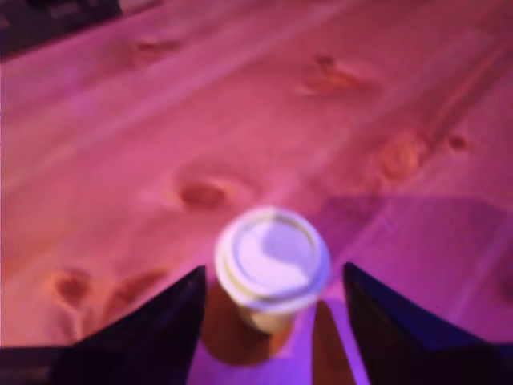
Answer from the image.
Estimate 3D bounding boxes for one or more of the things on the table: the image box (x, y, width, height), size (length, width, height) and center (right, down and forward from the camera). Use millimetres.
1. bottle with white cap: [215, 207, 115, 127]; [34, 32, 43]; [4, 32, 127] mm

